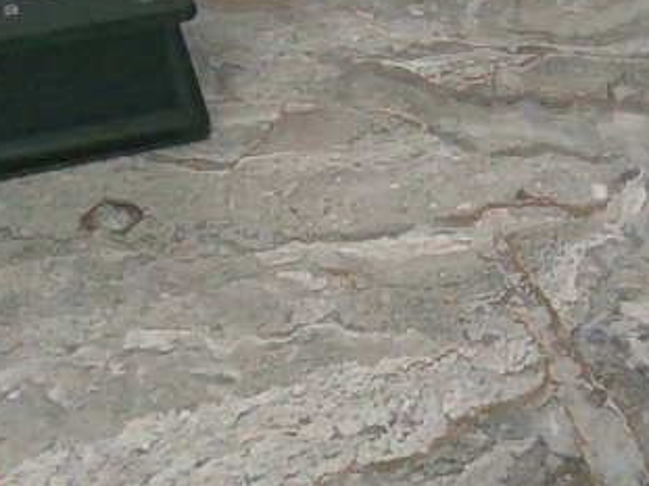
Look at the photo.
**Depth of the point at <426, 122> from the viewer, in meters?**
Roughly 0.224 meters

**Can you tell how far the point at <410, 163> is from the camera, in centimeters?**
Roughly 21.4 centimeters

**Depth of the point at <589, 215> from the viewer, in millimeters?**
Roughly 204 millimeters

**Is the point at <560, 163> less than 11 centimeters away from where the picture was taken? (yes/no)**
No

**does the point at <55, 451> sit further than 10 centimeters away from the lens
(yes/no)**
Yes

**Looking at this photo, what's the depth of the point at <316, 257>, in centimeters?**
Roughly 19.5 centimeters

